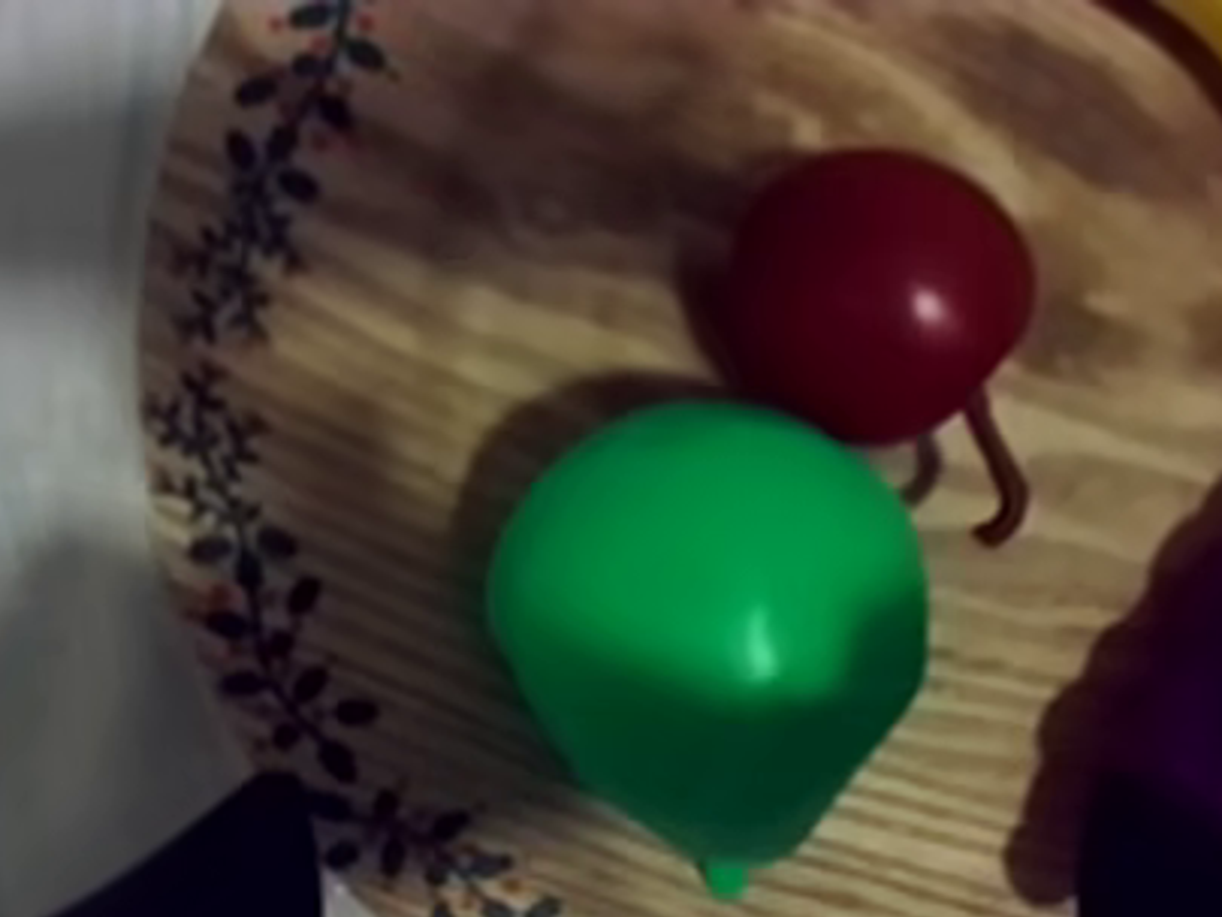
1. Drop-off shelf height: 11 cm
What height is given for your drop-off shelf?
The drop-off shelf height is given as 11 cm.
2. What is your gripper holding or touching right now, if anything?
I don't appear to be holding anything.
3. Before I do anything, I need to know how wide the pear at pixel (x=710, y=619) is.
64 millimeters
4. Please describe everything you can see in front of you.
A shiny green object that tapers to a small nub lies beside a dark red, round object with a curved stem, both on a wood-patterned surface. A border of dark leaves and small red berries curves along the left side, with a greyish-white area beyond it. A dark purple object is partly visible at the right edge, and there are dark shapes along the bottom of the view.
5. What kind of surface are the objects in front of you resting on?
A round wood-patterned surface with a leafy border
